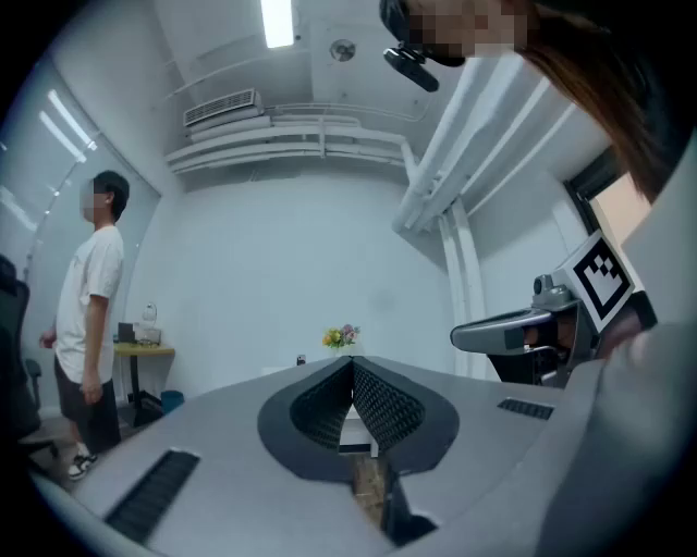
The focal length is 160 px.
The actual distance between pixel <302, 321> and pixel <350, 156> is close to 5.4 ft.
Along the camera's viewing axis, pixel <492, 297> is 3.2 ft out.
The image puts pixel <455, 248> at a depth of 3.6 ft.
